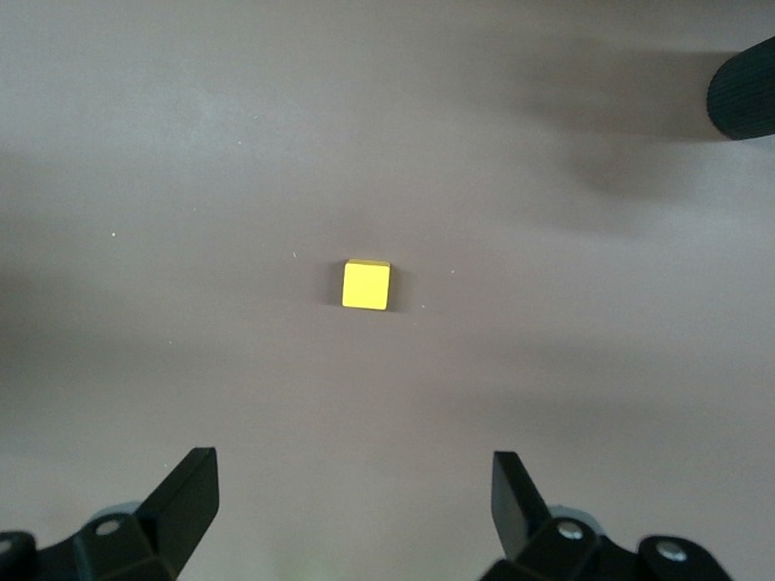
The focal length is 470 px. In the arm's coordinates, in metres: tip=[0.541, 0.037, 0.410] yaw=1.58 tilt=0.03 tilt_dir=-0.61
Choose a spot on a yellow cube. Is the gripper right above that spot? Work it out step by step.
Yellow cube: at (367, 277)
Where the gripper would land: (384, 298)
Error right in the image ≈ -0.019 m
Error up in the image ≈ 0.023 m
Image right, in the arm's axes = (cos(yaw), sin(yaw)) = (cos(1.58), sin(1.58)) = (-0.009, 1.000)
Image up, in the arm's axes = (-sin(yaw), cos(yaw)) = (-1.000, -0.009)
Move = error right · image right + error up · image up = -0.019 · (-0.009, 1.000) + 0.023 · (-1.000, -0.009) = (-0.023, -0.019) m
Goal = tip + move = (0.541, 0.037) + (-0.023, -0.019) = (0.518, 0.018) m
Length of the move = √((-0.023)² + (-0.019)²) = 0.030 m
Lined up (within 0.02 m)? 0.030 ≥ 0.02, so no
